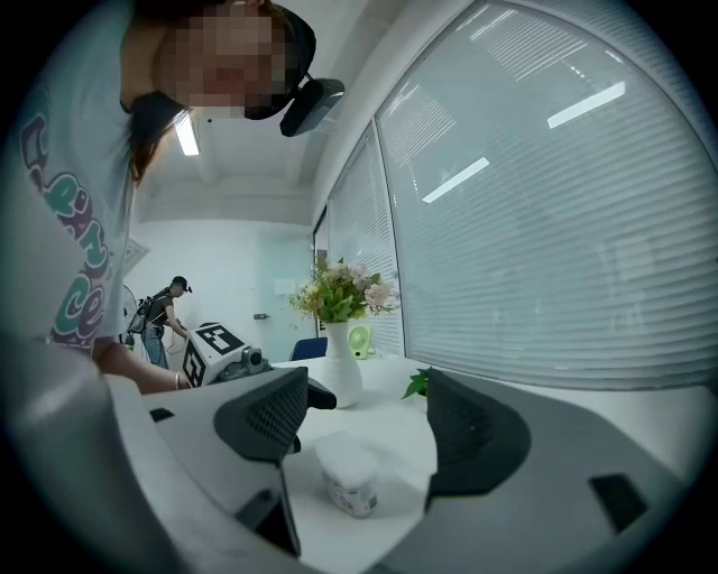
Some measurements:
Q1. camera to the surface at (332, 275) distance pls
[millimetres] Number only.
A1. 363

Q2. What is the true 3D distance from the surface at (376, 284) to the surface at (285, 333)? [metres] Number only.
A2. 2.284

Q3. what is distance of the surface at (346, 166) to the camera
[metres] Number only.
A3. 1.378

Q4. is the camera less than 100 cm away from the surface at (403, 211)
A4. yes

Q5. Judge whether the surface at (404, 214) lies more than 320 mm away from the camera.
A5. yes

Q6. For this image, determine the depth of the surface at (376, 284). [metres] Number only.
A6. 0.343

